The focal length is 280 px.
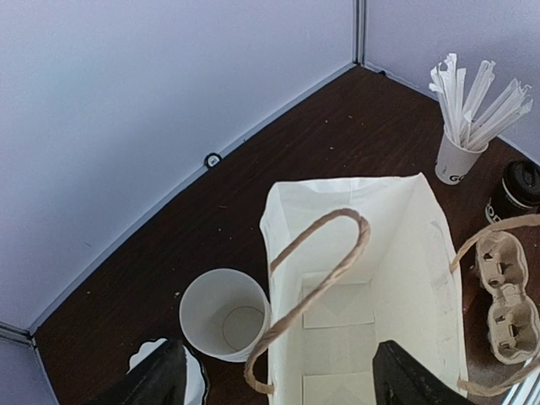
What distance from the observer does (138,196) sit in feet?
1.75

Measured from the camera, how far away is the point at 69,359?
40.2 cm

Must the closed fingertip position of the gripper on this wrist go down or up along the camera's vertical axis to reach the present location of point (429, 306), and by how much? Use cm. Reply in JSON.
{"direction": "down", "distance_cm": 2.3}

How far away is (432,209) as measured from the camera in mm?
185

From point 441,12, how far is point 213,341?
0.80 meters

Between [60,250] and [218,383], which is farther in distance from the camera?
[60,250]

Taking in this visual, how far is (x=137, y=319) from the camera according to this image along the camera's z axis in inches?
17.17

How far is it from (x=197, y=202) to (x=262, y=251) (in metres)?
0.18

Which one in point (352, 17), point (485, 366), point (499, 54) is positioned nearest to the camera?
point (485, 366)

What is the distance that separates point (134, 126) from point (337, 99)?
47.3 centimetres

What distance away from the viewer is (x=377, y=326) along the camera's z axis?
37.0 centimetres

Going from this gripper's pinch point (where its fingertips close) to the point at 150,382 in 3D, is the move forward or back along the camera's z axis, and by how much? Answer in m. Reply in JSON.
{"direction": "back", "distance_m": 0.028}

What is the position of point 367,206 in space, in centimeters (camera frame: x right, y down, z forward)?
(7.5, -0.4, 22.9)

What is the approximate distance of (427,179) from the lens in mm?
504

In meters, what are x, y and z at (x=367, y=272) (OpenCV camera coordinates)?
(0.127, 0.088, 0.384)

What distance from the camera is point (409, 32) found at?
0.59 meters

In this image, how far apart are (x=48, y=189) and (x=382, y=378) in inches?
20.79

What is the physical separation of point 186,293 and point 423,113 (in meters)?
0.64

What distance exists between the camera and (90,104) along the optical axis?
1.186 ft

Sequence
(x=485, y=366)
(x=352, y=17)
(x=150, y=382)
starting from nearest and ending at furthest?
(x=150, y=382) < (x=485, y=366) < (x=352, y=17)

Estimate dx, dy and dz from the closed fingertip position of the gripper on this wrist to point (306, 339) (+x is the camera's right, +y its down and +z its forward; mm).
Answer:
(42, 136, 296)

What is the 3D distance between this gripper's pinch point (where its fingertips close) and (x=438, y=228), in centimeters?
14.7

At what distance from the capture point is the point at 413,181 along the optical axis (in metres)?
0.20

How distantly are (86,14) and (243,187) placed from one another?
0.42m

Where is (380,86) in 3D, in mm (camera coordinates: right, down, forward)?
(275, -332, 674)

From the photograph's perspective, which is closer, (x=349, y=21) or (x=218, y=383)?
(x=218, y=383)

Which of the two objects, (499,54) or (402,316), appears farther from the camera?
(499,54)
